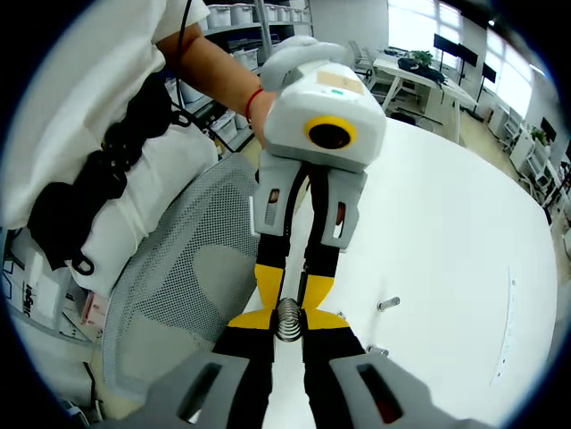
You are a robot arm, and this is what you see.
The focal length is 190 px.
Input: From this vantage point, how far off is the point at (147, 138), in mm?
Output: It's about 153 mm away.
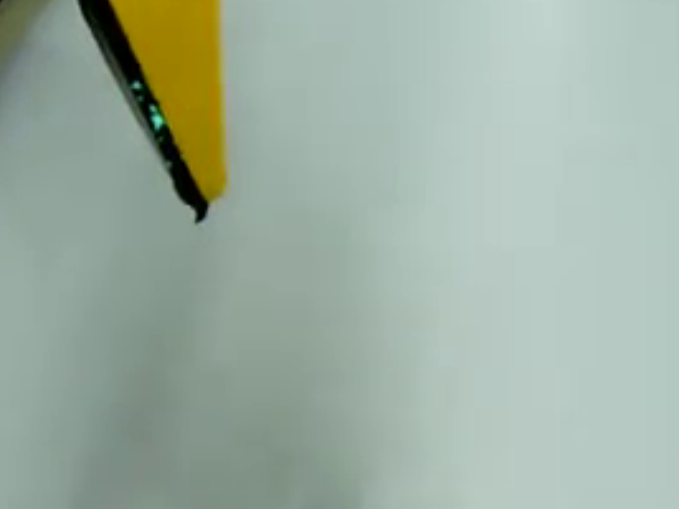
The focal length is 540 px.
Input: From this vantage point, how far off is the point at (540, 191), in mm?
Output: It's about 184 mm away.
